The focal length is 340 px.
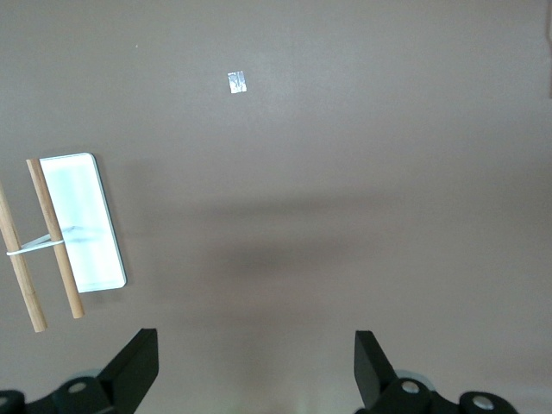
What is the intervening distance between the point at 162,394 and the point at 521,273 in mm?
718

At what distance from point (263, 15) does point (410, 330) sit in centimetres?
59.9

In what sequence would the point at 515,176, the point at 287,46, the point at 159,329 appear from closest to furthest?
the point at 287,46 < the point at 515,176 < the point at 159,329

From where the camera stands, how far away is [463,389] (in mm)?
657

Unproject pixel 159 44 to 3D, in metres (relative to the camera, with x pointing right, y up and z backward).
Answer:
(-0.182, 0.256, -0.510)

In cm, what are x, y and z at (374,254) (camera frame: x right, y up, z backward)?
(17.0, -7.8, -59.0)

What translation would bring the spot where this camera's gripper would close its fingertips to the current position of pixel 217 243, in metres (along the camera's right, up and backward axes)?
(-0.096, 0.005, -0.421)

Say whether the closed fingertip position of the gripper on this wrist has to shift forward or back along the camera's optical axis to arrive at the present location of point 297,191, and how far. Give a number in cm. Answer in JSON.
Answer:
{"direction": "forward", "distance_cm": 39.9}

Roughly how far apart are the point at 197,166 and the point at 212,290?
225 millimetres

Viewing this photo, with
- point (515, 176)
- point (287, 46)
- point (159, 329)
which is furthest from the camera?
point (159, 329)

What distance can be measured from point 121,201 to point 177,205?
0.096 meters

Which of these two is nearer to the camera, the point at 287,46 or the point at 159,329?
the point at 287,46

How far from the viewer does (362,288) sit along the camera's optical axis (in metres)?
0.605

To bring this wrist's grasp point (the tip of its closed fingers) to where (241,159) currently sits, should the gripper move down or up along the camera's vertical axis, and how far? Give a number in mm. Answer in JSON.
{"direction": "up", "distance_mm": 146}

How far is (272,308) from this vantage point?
614mm

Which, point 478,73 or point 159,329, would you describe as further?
point 159,329

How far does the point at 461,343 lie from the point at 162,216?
23.77 inches

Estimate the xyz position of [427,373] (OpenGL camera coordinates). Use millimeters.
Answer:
(291, -319, -649)

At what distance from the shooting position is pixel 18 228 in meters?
0.578

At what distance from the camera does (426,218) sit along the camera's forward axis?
57.5cm

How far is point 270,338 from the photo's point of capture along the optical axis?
0.629 meters

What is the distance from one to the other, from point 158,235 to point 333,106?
14.41 inches

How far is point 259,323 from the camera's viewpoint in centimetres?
62.2

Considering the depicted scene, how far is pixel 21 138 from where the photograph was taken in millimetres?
542

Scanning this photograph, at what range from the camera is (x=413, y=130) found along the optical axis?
21.27 inches

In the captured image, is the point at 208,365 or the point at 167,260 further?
the point at 208,365

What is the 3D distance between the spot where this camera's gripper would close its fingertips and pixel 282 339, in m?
0.499
